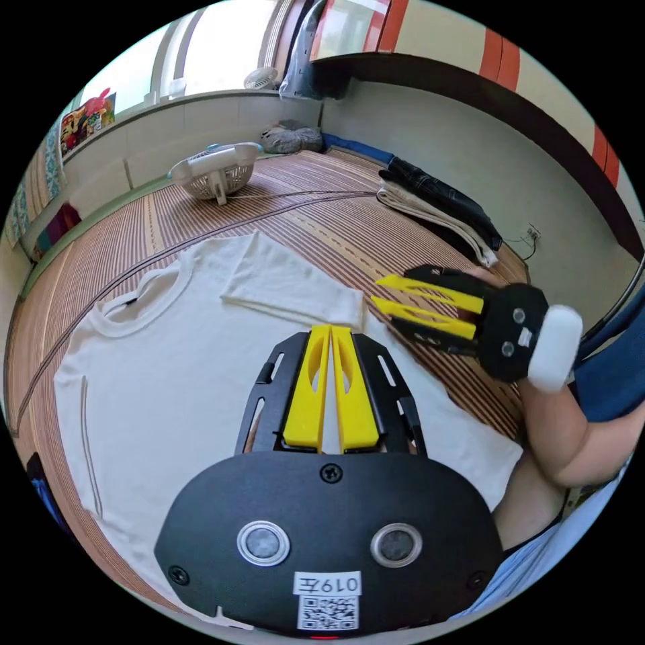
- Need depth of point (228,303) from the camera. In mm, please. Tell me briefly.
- Point (228,303) is at a depth of 301 mm.
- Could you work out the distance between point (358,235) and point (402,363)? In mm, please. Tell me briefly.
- Measured point to point, point (358,235) and point (402,363) are 364 mm apart.
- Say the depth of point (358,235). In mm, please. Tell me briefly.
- From the viewpoint of this photo, point (358,235) is 480 mm away.
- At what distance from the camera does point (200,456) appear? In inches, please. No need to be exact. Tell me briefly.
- From the viewpoint of this photo, point (200,456) is 7 in away.
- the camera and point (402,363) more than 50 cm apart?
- No.
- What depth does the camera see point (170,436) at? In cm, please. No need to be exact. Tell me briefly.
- The distance between the lens and point (170,436) is 18 cm.
